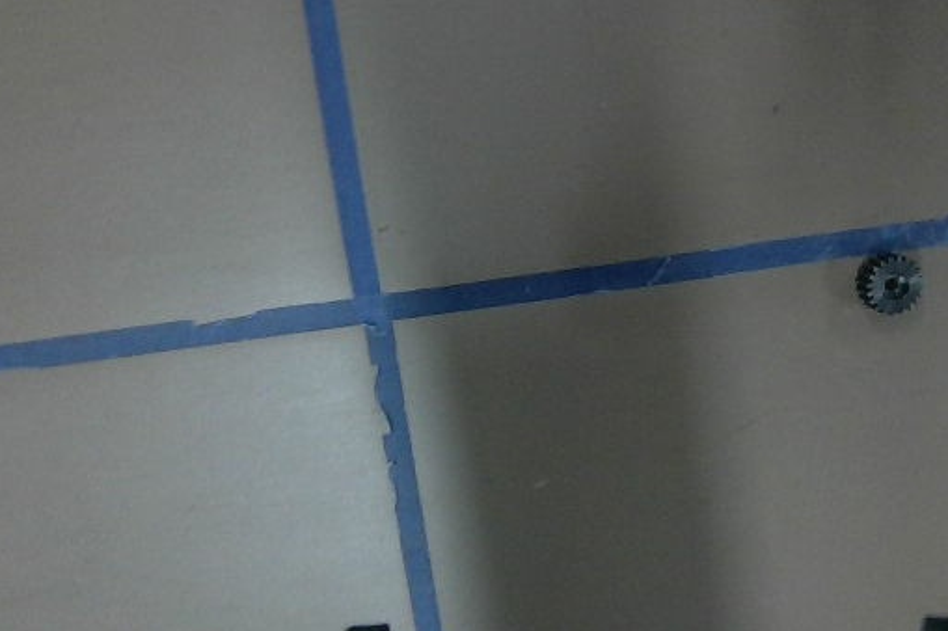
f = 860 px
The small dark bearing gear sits thirty-one centimetres from the camera.
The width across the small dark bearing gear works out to two centimetres.
